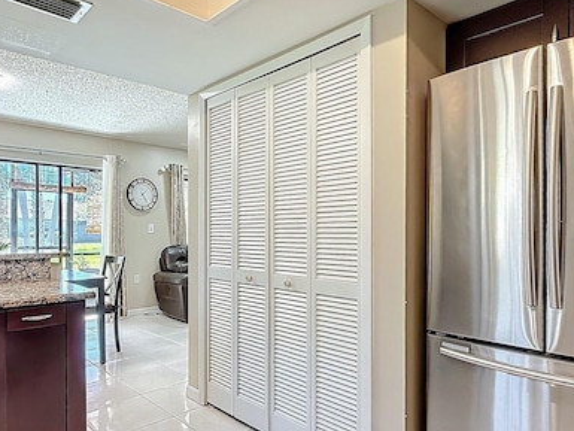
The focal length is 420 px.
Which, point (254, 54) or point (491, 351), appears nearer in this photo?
point (491, 351)

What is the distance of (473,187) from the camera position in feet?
5.63

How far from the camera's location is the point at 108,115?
4726 millimetres

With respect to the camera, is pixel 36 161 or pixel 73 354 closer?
pixel 73 354

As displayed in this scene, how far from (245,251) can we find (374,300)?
94 cm

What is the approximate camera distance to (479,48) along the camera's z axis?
2.08m

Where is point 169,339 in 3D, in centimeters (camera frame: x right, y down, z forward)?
(-137, 144, 465)

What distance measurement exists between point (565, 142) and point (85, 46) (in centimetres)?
218

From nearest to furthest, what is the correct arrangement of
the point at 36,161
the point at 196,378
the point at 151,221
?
the point at 196,378
the point at 36,161
the point at 151,221

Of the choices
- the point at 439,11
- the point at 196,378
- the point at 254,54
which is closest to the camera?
the point at 439,11

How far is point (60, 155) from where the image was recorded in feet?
17.5

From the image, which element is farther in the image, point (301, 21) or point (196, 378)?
point (196, 378)

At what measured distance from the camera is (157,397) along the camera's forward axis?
9.69 ft

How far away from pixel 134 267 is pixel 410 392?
505 cm

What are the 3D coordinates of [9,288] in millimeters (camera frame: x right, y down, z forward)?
(-1326, 349, 1865)

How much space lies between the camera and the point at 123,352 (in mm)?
4064

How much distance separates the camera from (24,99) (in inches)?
161

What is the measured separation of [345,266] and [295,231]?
0.36m

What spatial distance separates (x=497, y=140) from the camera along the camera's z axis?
167 cm

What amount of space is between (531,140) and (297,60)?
3.95 feet

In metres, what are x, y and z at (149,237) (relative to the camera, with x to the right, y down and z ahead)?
(-2.11, 0.35, 6.24)

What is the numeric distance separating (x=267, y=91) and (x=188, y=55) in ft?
1.57

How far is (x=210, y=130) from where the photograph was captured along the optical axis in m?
2.87
